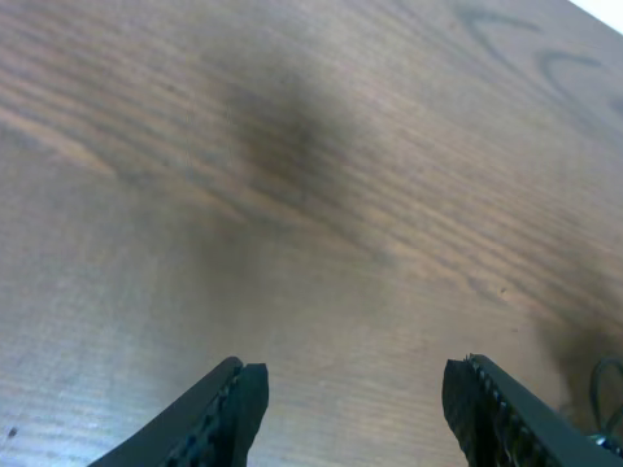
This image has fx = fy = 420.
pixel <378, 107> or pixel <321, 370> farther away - Pixel <378, 107>
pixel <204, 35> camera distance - 28.5 cm
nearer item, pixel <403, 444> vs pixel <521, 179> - Pixel <403, 444>
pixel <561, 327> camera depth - 31.7 cm
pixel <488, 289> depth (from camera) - 30.4 cm
